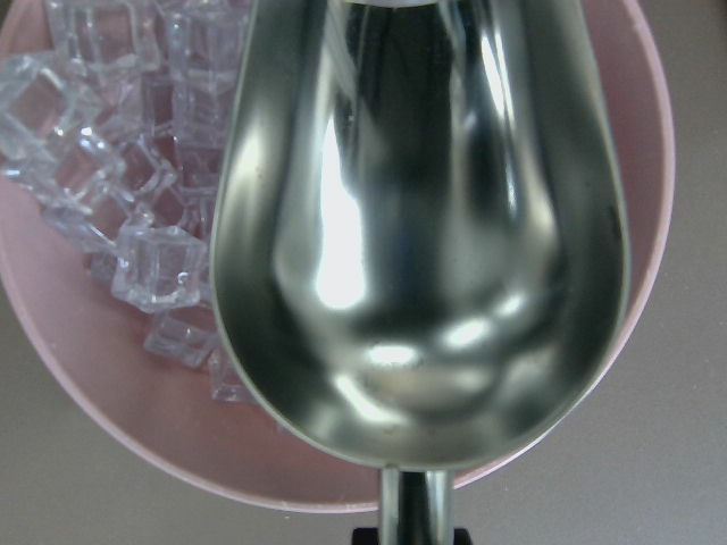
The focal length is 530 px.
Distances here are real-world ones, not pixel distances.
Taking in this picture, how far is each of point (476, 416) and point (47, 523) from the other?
0.862ft

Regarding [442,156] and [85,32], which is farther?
[85,32]

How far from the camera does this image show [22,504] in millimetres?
273

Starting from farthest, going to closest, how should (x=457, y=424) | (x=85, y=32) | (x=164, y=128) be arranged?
(x=164, y=128) → (x=85, y=32) → (x=457, y=424)

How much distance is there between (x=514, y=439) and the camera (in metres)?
0.127

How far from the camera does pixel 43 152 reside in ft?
0.536

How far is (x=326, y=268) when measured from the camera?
12.9 cm

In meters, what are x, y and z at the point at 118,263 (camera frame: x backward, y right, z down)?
(-0.189, -0.089, -0.002)

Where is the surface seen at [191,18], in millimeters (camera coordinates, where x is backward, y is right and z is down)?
(-165, -55, -79)

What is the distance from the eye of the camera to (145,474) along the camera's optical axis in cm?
26.9

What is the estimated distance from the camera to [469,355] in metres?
0.130

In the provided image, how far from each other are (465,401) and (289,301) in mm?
49

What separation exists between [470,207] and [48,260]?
147 millimetres

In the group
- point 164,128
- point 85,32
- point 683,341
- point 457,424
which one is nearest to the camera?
point 457,424

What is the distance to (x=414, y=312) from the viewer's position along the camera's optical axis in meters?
0.132

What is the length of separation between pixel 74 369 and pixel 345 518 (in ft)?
0.513

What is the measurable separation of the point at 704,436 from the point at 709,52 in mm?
185

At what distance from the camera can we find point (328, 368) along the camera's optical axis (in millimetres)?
130

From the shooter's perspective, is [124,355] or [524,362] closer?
[524,362]

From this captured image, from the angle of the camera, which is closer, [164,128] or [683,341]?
[164,128]

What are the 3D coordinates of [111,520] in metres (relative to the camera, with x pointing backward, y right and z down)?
(-0.273, -0.132, 0.131)

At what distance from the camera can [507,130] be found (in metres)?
0.131

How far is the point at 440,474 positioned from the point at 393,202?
6.4cm
